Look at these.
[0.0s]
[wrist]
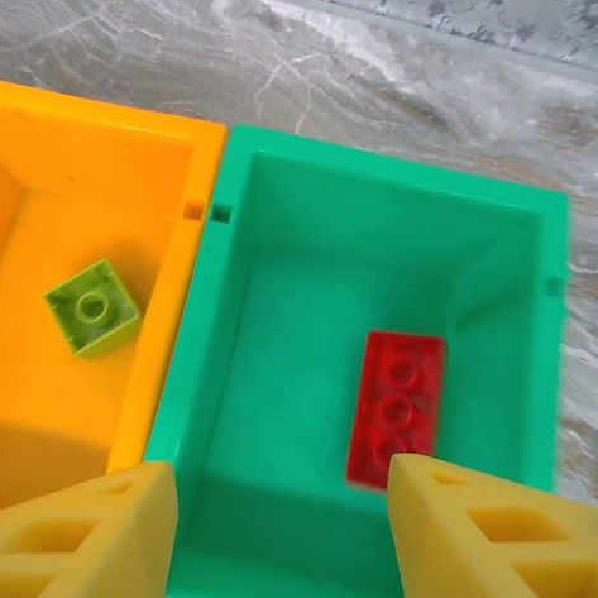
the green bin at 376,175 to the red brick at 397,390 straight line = 88 millimetres
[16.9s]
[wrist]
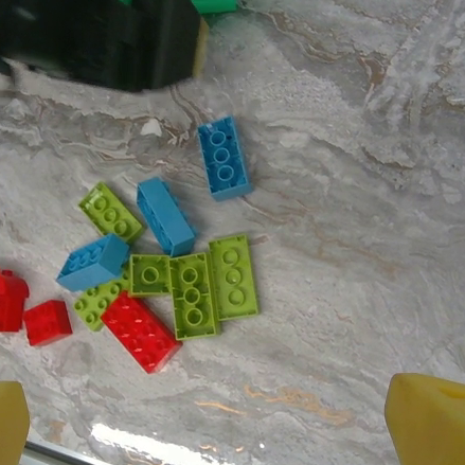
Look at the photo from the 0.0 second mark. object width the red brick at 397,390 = 32 millimetres
